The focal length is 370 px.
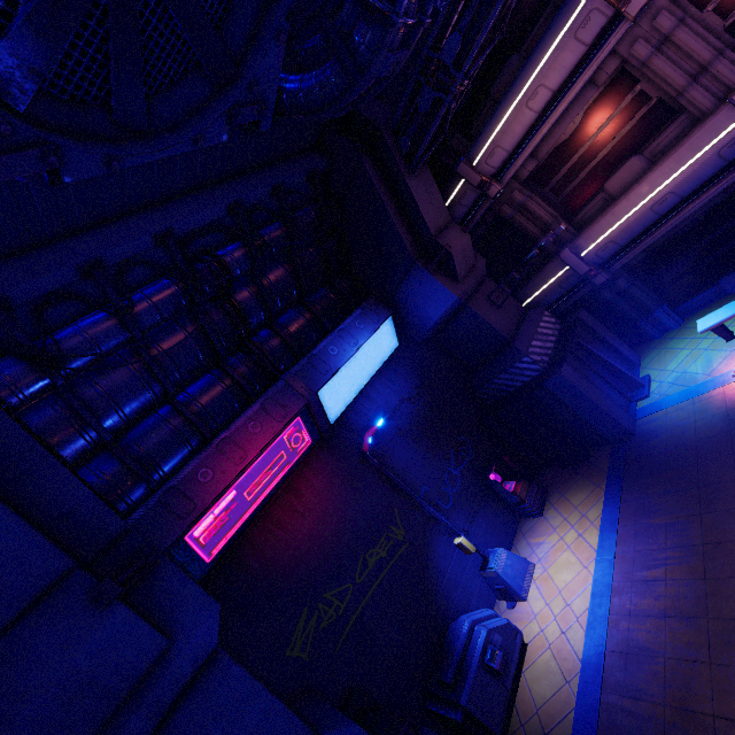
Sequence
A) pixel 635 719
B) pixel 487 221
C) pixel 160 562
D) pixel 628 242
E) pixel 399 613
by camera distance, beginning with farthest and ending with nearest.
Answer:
pixel 487 221
pixel 628 242
pixel 399 613
pixel 635 719
pixel 160 562

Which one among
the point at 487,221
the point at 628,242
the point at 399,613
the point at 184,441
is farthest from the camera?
the point at 487,221

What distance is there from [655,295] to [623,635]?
10.7 metres

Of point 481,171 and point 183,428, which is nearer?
point 183,428

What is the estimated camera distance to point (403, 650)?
9.08 metres

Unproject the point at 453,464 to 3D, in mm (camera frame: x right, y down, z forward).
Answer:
(2887, 3274, 12398)

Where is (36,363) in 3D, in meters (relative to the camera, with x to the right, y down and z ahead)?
(-5.40, -0.07, 5.98)

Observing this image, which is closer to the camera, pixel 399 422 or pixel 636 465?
pixel 636 465

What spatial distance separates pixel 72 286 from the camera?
6.68 metres

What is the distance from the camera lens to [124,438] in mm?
8141

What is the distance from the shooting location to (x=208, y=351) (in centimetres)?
916

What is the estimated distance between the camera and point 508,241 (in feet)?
47.4

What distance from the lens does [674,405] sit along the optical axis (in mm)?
10227

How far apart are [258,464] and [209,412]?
1785 mm

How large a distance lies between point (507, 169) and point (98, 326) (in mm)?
12491

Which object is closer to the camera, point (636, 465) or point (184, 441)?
point (184, 441)

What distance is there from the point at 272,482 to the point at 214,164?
7689 millimetres

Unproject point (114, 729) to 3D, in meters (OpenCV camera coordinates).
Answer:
(-3.11, 4.45, 4.51)

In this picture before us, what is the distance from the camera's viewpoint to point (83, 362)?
22.4 feet

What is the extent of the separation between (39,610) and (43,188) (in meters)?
5.85

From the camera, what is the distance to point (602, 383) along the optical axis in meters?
11.7

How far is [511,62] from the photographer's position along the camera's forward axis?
11.0m

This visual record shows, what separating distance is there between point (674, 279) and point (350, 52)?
1250cm
